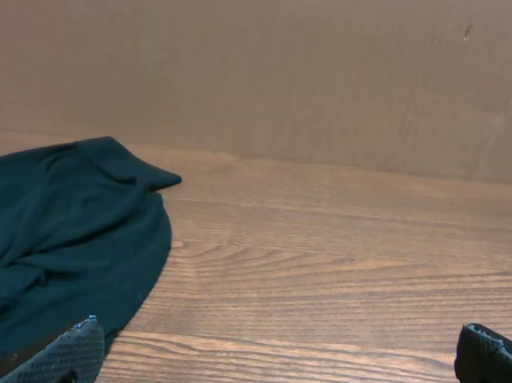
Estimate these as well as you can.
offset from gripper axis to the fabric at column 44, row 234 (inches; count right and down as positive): (-9.1, 4.3)
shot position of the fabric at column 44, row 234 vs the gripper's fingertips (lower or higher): higher
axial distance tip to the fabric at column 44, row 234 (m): 0.235
